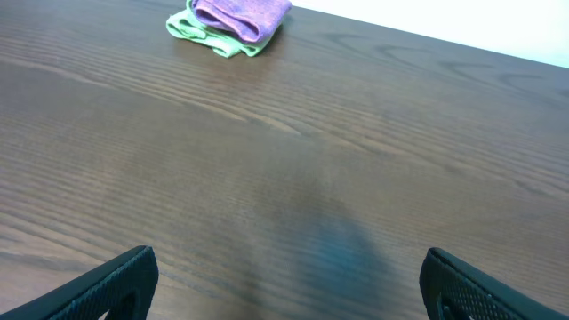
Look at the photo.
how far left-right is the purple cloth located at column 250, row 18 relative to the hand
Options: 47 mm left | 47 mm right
47 mm left
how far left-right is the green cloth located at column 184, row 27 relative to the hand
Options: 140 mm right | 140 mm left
140 mm left
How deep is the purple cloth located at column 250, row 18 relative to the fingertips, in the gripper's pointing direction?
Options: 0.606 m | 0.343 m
0.343 m
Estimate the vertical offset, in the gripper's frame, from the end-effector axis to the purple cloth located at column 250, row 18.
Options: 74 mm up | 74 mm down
74 mm up
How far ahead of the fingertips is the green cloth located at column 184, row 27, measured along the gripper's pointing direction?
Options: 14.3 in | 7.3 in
14.3 in
